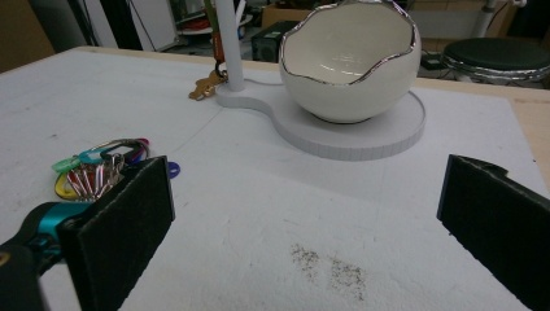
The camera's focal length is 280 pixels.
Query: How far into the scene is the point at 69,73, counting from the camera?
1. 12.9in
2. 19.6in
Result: 2. 19.6in
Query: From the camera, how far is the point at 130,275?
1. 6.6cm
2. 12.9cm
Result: 1. 6.6cm
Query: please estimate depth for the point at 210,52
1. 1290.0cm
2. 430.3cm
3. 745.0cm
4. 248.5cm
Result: 4. 248.5cm
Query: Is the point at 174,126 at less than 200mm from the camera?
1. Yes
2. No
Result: 2. No
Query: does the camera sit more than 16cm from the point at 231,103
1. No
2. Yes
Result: 2. Yes
